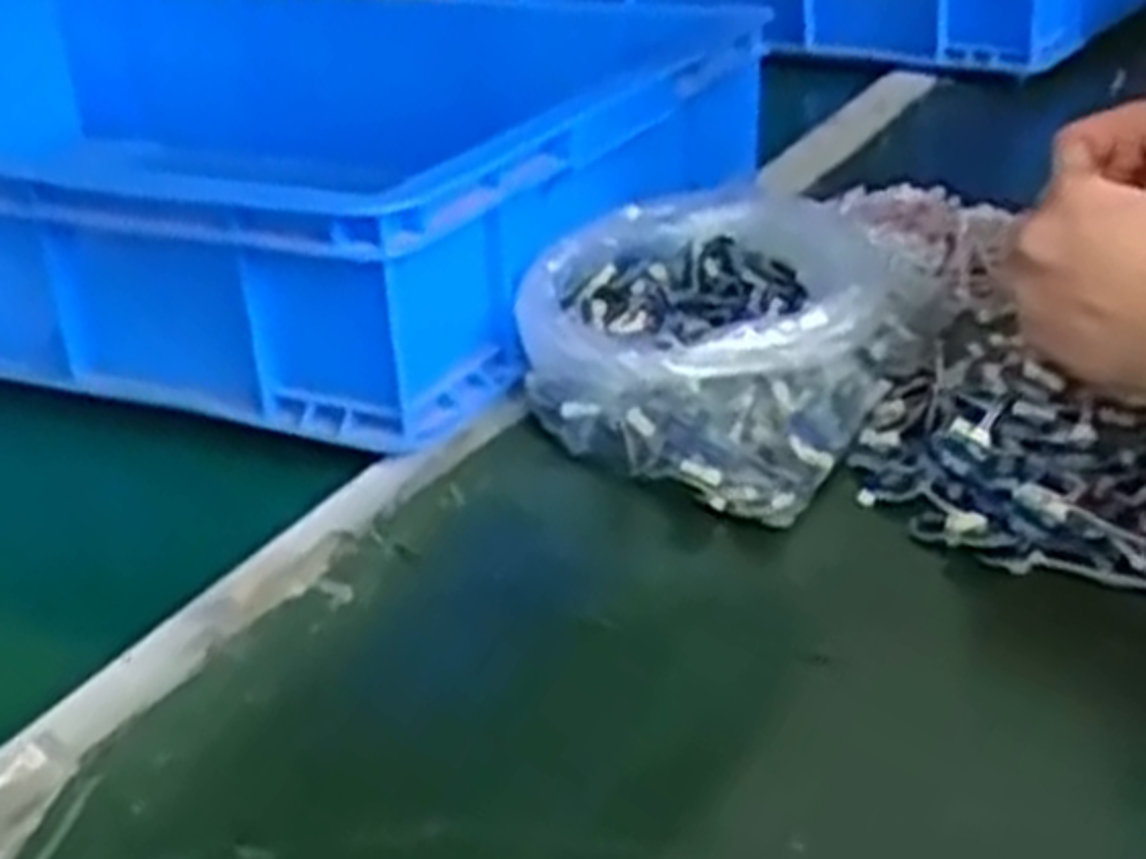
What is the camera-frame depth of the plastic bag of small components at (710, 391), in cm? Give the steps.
Opposite edges: (533, 263), (879, 400)
Real size parallel to the image plane ≈ 18.1 cm
Size in the image = √((879 - 533)² + (400 - 263)²) = 372 px
Focal length ≈ 1630 px
Distance = focal length · real size / size in the image = 1630 · 18.1 / 372 = 79.3 cm
